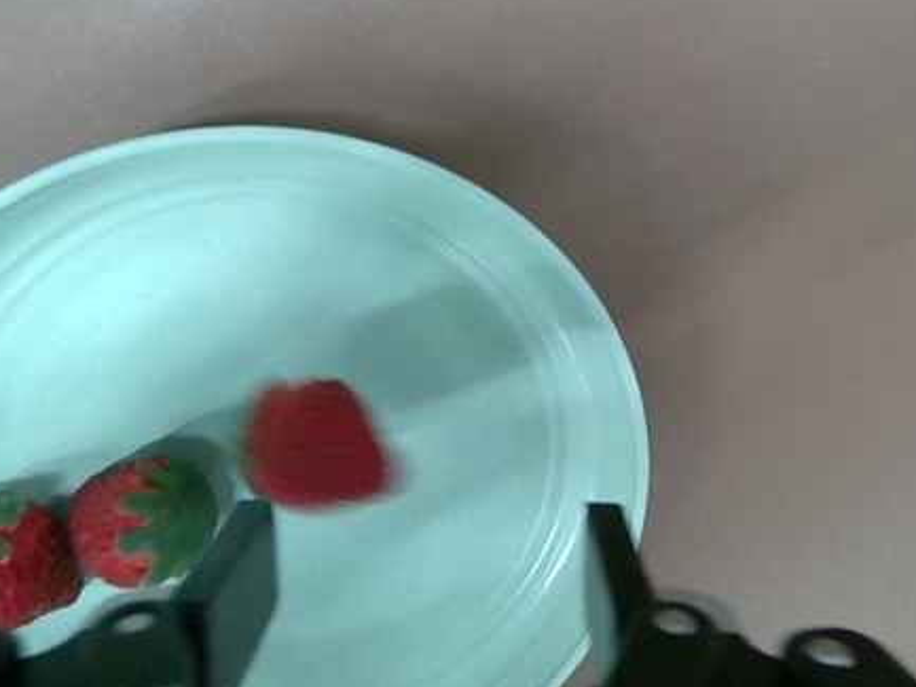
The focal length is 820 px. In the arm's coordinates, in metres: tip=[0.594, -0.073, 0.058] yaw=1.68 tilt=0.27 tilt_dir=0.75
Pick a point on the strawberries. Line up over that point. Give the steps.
Strawberries: at (316, 447)
Spot straight below the gripper: (405, 397)
Offset right in the image: about -0.023 m
Offset up in the image: about 0.003 m
Image right, in the arm's axes = (cos(yaw), sin(yaw)) = (cos(1.68), sin(1.68)) = (-0.109, 0.994)
Image up, in the arm's axes = (-sin(yaw), cos(yaw)) = (-0.994, -0.109)
Move = offset right * image right + offset up * image up = -0.023 * (-0.109, 0.994) + 0.003 * (-0.994, -0.109) = (0.000, -0.023) m
Goal = tip + move = (0.594, -0.073) + (0.000, -0.023) = (0.594, -0.096) m
Length of the move = sqrt(0.000^2 + (-0.023)^2) = 0.023 m
Lined up to begin with (within 0.02 m)? 0.023 >= 0.02, so no
